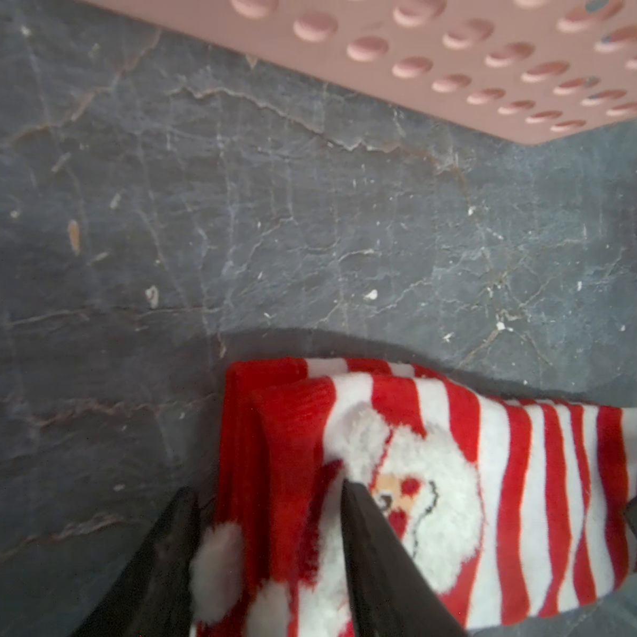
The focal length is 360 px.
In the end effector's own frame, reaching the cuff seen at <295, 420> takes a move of 0.007 m to the right, 0.027 m up and 0.003 m forward.
